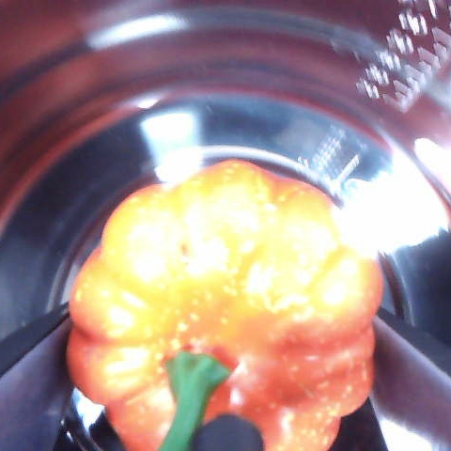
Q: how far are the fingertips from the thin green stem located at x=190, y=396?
Roughly 5.0 cm.
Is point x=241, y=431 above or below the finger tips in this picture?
Below.
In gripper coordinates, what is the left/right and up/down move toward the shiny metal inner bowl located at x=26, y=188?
7.1 cm to the left, then 2.8 cm up.
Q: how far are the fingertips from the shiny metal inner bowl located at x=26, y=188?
Roughly 8.4 cm.
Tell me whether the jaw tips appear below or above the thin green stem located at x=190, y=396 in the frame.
Above.
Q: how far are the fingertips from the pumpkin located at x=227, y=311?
Roughly 3.5 cm.
